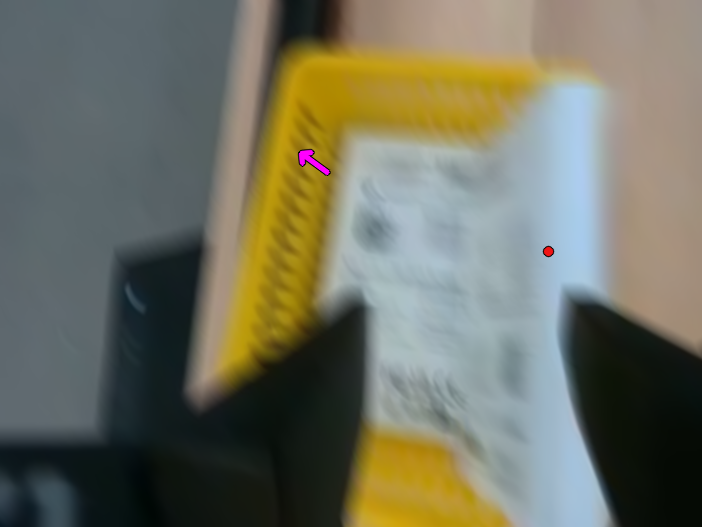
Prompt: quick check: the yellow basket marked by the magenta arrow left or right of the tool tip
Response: left

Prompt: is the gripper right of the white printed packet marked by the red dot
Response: No

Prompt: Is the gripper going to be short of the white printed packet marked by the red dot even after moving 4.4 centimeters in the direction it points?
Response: Yes

